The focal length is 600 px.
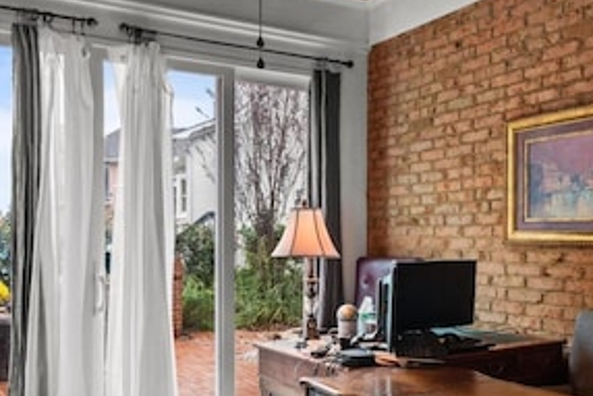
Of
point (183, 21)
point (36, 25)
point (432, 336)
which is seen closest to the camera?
point (432, 336)

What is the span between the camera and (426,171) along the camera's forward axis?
440 centimetres

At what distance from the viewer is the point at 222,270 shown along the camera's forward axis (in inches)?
166

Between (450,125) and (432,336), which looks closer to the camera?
(432,336)

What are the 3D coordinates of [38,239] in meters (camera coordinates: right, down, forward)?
(-1.49, 0.24, 3.29)

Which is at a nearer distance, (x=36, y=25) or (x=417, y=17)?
(x=36, y=25)

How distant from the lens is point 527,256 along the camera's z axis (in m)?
3.70

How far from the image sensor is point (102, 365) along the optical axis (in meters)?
3.57

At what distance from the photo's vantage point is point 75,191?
346 cm

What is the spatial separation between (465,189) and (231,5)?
2.04 metres

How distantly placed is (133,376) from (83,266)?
751 mm

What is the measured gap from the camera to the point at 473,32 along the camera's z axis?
411 centimetres

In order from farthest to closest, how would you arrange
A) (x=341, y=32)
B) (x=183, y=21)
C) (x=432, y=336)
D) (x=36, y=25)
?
1. (x=341, y=32)
2. (x=183, y=21)
3. (x=36, y=25)
4. (x=432, y=336)

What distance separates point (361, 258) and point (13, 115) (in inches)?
106

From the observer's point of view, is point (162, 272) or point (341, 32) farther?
point (341, 32)

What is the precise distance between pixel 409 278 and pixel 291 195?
6.03 feet

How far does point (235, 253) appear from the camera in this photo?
425 centimetres

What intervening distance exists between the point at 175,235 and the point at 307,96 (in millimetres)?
1495

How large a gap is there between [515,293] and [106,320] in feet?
8.23

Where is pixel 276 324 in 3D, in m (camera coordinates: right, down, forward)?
(-0.17, 0.96, 4.50)

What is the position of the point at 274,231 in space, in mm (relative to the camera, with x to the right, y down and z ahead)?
(-184, 259, 4523)

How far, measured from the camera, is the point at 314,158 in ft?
14.9

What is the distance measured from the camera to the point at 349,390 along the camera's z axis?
2.25 meters
